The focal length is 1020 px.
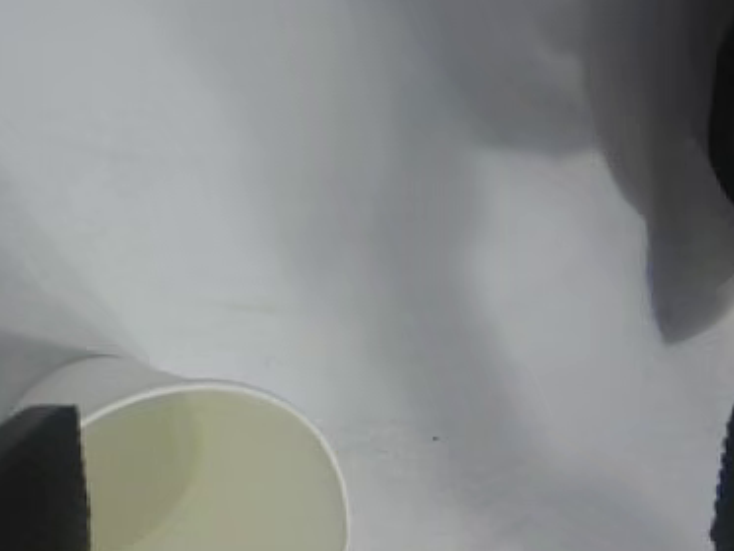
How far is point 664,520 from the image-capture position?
36.1 centimetres

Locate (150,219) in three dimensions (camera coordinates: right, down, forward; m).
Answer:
(-0.057, -0.015, 0.271)

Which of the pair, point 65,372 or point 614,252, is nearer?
point 65,372

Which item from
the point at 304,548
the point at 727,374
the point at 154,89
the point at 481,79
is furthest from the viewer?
the point at 727,374

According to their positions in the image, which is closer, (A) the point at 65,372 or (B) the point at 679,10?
(A) the point at 65,372

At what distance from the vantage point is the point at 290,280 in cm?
29.0

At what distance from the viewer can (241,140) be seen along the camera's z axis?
11.02 inches

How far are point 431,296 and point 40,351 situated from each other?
0.114m

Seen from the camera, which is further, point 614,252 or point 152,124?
point 614,252

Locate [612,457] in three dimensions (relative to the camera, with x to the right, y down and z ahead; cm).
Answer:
(8.5, 6.2, 34.9)

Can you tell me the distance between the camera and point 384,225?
0.992 feet

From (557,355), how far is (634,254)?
0.148 feet

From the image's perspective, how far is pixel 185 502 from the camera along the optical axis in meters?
0.275

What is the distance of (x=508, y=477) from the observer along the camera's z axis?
330 millimetres

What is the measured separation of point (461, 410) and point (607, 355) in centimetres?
5.9

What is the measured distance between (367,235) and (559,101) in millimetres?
81

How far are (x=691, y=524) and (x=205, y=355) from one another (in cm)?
19.5

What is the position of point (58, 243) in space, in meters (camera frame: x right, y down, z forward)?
(-0.078, -0.008, 0.261)

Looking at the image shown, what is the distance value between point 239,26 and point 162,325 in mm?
84

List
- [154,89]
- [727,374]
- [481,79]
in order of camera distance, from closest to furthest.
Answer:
[154,89] → [481,79] → [727,374]

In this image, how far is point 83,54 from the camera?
0.260 metres

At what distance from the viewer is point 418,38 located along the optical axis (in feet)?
0.989

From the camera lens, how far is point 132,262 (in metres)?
0.270
